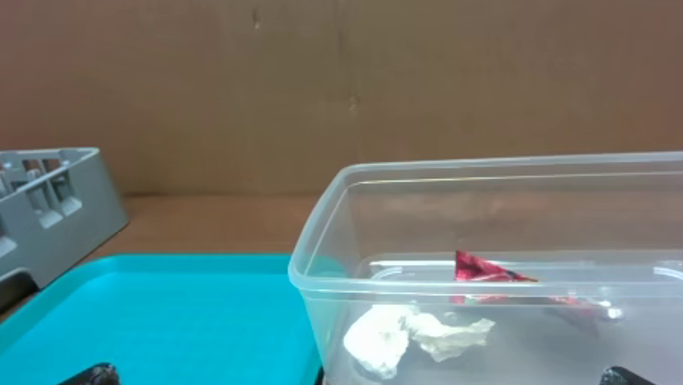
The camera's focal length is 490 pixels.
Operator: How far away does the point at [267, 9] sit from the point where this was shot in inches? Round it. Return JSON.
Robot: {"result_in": 23}
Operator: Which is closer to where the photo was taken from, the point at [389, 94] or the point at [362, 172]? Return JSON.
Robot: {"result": "point at [362, 172]"}
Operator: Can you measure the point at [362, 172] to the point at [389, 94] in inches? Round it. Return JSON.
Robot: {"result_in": 7}
